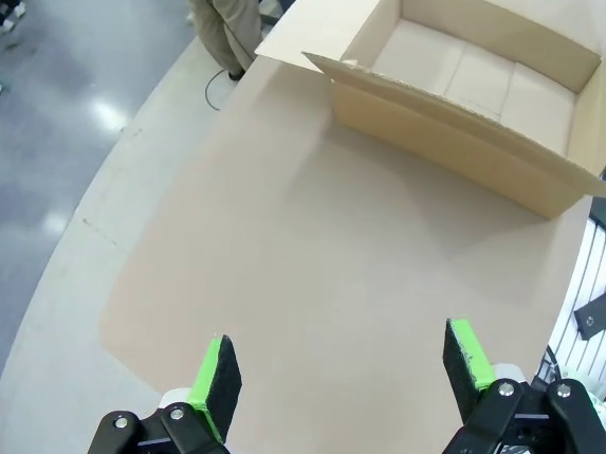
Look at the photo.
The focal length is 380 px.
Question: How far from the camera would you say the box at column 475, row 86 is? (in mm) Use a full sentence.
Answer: The z-distance from the camera to the box at column 475, row 86 is 540 mm.

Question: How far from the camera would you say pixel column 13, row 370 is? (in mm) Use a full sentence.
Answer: The z-distance from the camera to pixel column 13, row 370 is 1512 mm.

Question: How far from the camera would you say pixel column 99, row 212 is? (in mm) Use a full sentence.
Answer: The z-distance from the camera to pixel column 99, row 212 is 1661 mm.

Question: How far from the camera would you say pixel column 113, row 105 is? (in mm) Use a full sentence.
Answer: The z-distance from the camera to pixel column 113, row 105 is 1856 mm.

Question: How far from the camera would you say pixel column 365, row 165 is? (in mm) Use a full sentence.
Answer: The z-distance from the camera to pixel column 365, row 165 is 534 mm.

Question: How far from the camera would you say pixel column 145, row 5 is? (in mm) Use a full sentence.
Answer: The z-distance from the camera to pixel column 145, row 5 is 2102 mm.

